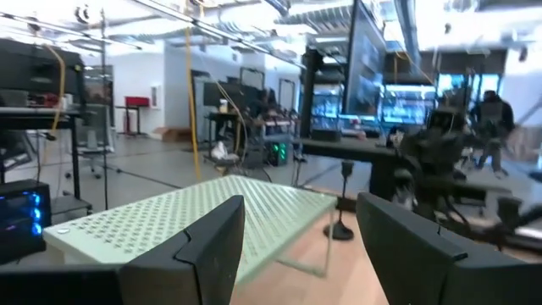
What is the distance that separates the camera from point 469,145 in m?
0.51

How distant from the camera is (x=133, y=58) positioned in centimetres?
548.8

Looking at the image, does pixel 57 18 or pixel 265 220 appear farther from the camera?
pixel 57 18

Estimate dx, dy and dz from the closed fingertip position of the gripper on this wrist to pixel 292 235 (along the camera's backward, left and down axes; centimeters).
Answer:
(-19.5, -1.1, 7.0)

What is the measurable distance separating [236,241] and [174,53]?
6.24 meters

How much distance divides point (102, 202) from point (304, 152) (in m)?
2.57

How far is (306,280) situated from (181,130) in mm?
5837

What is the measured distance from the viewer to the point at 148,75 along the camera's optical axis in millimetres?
5553

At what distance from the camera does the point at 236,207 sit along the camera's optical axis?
91mm

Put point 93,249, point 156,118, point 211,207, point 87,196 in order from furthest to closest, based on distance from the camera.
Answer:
point 156,118 > point 87,196 > point 211,207 > point 93,249

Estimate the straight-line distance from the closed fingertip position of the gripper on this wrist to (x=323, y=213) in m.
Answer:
0.30

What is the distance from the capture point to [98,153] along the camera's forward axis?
3715 millimetres

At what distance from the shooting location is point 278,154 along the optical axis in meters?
4.96

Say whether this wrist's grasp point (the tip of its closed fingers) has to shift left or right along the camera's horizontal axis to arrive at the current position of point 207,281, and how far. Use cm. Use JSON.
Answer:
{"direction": "left", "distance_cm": 2.6}

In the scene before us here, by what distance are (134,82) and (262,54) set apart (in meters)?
2.69

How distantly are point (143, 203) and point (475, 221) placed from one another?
759 mm

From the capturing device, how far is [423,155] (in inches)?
21.30

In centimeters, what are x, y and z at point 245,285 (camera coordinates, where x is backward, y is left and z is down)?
(-23.0, 2.4, 10.9)

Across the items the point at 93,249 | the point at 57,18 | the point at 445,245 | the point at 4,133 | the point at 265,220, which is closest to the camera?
the point at 445,245

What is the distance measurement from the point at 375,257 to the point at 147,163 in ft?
16.73

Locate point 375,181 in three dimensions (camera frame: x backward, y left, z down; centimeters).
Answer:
(-108.0, -40.4, 10.5)

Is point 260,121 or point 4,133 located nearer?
point 4,133

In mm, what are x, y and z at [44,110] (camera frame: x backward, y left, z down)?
(-2139, 1805, -351)

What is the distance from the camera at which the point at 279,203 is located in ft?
1.30

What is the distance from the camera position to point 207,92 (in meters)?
4.91

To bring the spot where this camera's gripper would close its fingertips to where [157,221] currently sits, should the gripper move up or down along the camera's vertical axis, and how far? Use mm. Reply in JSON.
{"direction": "down", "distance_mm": 58}

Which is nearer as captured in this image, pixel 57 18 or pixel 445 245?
pixel 445 245
